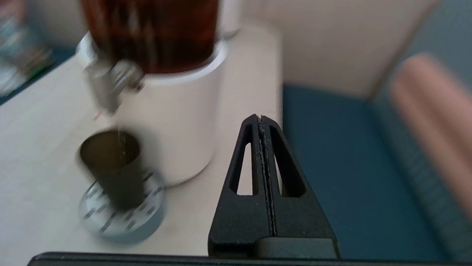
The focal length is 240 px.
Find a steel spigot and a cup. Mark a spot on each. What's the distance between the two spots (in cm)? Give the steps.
Steel spigot: at (110, 78), depth ≈ 24.3 cm
Cup: at (110, 150), depth ≈ 33.0 cm
Gap in the image plane ≈ 9.2 cm
Depth gap = 33.0 - 24.3 = 8.7 cm
Distance = √(gap in the image plane² + depth gap²) = √(9.2² + 8.7²) = 12.7 cm
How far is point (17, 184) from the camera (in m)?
0.425
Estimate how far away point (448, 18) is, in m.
0.914
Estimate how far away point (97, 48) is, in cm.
29.4
